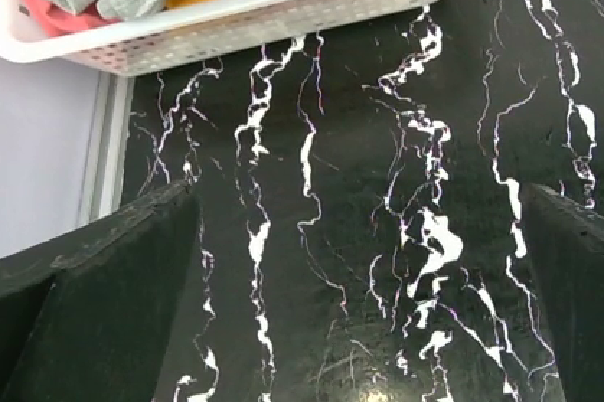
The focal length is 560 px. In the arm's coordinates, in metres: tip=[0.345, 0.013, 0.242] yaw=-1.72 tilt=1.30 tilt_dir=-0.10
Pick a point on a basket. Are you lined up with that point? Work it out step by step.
Basket: at (254, 22)
Where the gripper would land if lowered vertically: (426, 300)
Gap right in the picture ≈ -0.108 m
Gap up in the picture ≈ 0.178 m
Picture right, in the arm's axes = (cos(yaw), sin(yaw)) = (cos(-1.72), sin(-1.72)) = (-0.149, -0.989)
Picture up, in the arm's axes = (-sin(yaw), cos(yaw)) = (0.989, -0.149)
Move = gap right × picture right + gap up × picture up = -0.108 × (-0.149, -0.989) + 0.178 × (0.989, -0.149) = (0.192, 0.080) m
Target = tip + move = (0.345, 0.013) + (0.192, 0.080) = (0.537, 0.093) m
Length of the move = √(0.192² + 0.080²) = 0.208 m
Lined up (within 0.02 m)? 0.208 ≥ 0.02, so no
